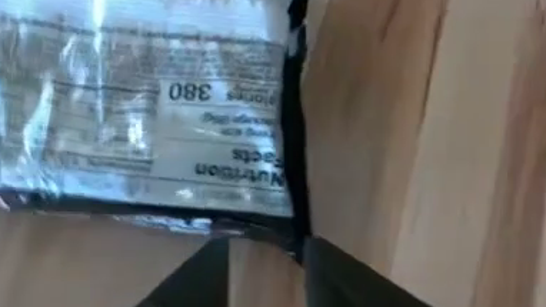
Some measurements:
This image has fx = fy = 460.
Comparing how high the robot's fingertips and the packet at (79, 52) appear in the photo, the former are lower.
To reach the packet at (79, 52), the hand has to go left.
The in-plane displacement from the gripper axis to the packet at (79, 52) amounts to 5.4 cm left and 4.4 cm up.
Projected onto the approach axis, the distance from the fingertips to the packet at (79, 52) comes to 4.2 cm.
